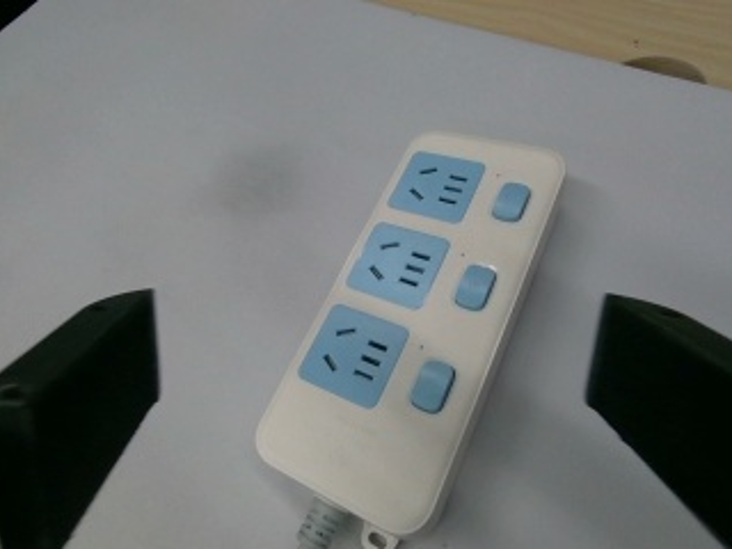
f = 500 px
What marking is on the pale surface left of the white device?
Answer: There is a faint, dark, blurry smudge on it.
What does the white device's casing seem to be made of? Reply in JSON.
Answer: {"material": "plastic"}
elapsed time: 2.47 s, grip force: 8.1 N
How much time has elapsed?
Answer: The elapsed time is 2.47 s.
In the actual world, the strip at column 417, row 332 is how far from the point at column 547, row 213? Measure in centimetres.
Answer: approx 7.2 cm
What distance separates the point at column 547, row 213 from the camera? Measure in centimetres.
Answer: Around 20.5 cm.
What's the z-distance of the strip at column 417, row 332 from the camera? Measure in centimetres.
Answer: I'd say 18.9 cm.
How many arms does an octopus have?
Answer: Eight arms
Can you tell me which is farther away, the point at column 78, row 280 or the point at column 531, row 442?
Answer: The point at column 78, row 280.
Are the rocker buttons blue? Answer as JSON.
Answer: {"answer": "yes"}
